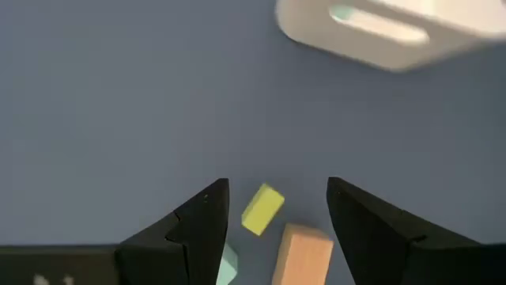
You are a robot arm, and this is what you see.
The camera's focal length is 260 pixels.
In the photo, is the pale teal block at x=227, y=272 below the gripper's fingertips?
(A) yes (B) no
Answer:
(A)
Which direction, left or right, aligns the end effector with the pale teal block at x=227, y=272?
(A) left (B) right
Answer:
(A)
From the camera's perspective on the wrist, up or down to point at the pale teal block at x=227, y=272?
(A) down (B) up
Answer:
(A)
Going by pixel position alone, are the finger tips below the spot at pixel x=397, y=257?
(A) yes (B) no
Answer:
(B)
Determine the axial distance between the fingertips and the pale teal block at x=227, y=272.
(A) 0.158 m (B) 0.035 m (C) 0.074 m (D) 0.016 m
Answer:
(B)
